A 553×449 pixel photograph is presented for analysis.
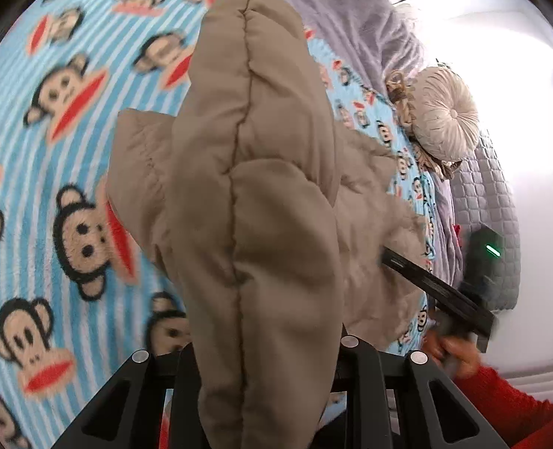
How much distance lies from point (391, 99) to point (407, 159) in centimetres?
21.7

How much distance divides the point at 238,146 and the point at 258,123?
10 mm

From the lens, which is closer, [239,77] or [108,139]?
[239,77]

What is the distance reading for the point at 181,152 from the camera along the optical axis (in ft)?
0.224

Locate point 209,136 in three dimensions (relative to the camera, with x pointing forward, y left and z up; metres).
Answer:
(0.067, 0.021, 0.028)

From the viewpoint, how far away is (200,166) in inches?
2.63

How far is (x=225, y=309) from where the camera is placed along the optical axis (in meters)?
0.061

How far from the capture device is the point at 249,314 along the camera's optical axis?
0.060 m

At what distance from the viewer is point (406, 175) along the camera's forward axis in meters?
0.586

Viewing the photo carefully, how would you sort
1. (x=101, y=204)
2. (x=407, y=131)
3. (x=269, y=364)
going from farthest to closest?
(x=407, y=131) → (x=101, y=204) → (x=269, y=364)

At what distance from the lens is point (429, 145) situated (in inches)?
25.82

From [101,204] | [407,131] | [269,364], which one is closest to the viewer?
[269,364]

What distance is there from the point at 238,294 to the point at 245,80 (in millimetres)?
72

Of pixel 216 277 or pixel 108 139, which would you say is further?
pixel 108 139

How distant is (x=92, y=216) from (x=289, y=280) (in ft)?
0.480

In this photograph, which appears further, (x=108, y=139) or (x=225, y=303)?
(x=108, y=139)

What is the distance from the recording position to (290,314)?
6.1cm

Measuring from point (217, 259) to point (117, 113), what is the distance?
167mm

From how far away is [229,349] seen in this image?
2.34 inches

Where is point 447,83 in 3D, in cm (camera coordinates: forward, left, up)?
(52.8, -60.1, 52.0)

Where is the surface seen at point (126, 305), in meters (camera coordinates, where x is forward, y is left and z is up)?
(0.129, 0.107, -0.055)

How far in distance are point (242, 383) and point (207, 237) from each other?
4.7 centimetres

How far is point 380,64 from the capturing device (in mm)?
610
